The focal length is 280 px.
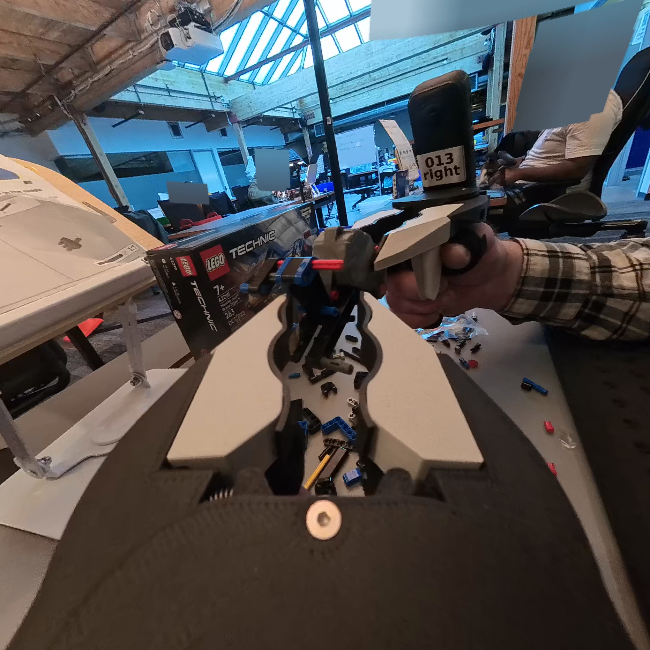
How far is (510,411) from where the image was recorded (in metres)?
0.263

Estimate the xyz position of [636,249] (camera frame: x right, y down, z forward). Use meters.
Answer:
(0.301, -0.073, 0.270)

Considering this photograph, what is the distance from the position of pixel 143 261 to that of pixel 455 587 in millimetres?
385

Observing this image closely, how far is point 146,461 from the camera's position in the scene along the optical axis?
0.063m

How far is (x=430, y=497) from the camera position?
0.203ft

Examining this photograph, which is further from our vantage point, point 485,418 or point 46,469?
point 46,469

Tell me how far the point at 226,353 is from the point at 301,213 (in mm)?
377

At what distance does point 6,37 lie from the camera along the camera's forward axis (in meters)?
3.616

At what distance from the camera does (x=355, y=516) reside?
1.95 inches

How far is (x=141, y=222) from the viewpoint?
3002 mm

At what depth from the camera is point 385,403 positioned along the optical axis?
7.5 centimetres

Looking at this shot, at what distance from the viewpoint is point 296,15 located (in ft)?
16.018

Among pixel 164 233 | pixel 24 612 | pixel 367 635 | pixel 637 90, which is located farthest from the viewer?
pixel 164 233

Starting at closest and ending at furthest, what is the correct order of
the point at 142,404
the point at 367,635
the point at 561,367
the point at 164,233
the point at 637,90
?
the point at 367,635 < the point at 561,367 < the point at 142,404 < the point at 637,90 < the point at 164,233

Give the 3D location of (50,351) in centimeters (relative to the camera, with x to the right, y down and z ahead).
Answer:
(-101.6, 9.4, 104.4)

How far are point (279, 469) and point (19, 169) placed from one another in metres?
0.467

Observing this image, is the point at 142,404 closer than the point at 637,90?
Yes

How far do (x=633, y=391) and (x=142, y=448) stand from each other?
13.43 inches

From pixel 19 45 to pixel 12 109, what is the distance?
1.781 meters

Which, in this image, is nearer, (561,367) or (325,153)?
(561,367)

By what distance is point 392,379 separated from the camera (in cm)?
8.3

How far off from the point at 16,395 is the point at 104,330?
6.702 ft

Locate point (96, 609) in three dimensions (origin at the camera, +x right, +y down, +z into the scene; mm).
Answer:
(-33, 40, 40)
